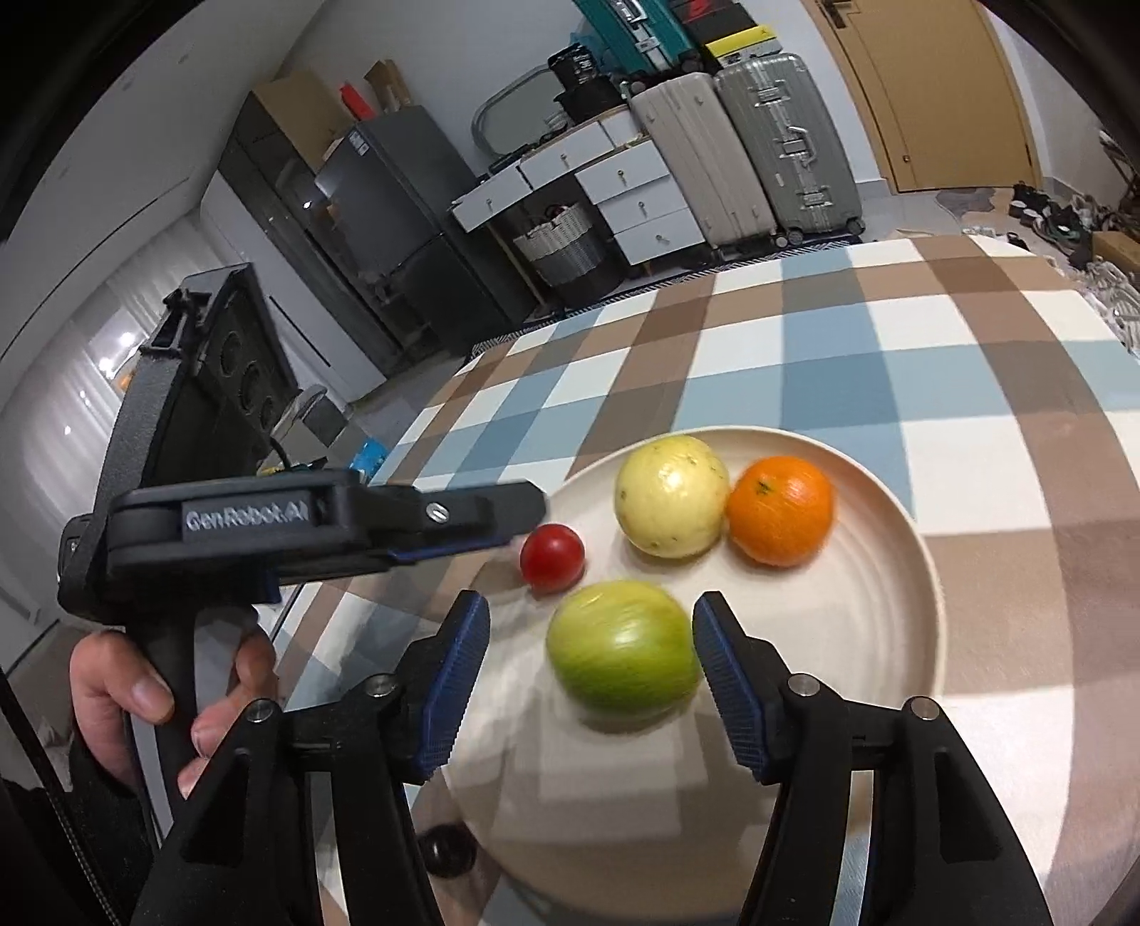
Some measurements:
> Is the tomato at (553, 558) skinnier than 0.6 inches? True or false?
False.
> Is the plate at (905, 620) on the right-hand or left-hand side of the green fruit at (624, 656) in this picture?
Right.
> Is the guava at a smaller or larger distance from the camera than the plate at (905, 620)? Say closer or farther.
Farther.
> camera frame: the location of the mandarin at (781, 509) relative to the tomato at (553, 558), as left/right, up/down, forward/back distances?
Right: 3.4 inches, up: 0.9 inches and back: 1.9 inches.
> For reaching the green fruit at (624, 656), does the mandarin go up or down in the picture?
Down.
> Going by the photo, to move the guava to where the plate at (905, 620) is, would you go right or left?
Right.
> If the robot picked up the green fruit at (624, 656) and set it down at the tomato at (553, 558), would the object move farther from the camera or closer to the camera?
Farther.
